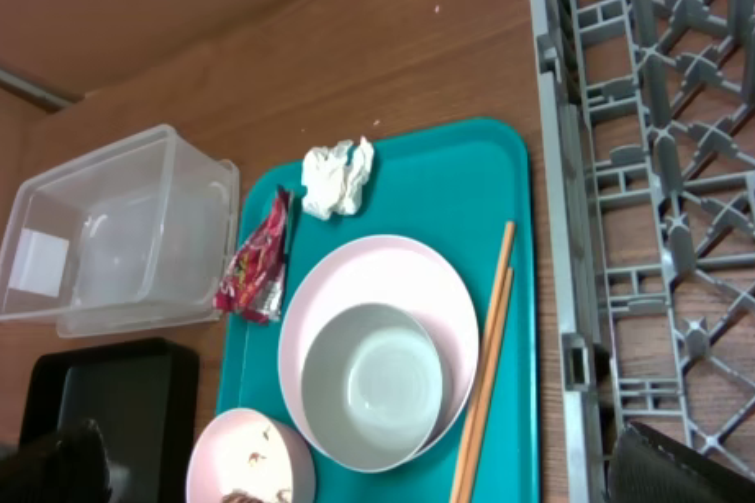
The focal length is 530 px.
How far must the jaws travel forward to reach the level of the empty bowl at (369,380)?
About 284 millimetres along the axis.
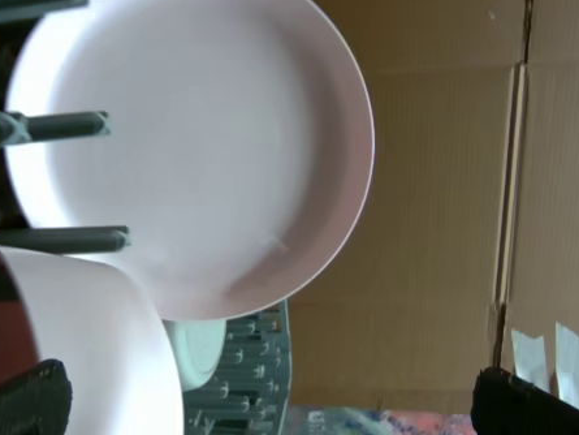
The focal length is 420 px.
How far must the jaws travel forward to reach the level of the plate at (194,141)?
About 158 millimetres along the axis.
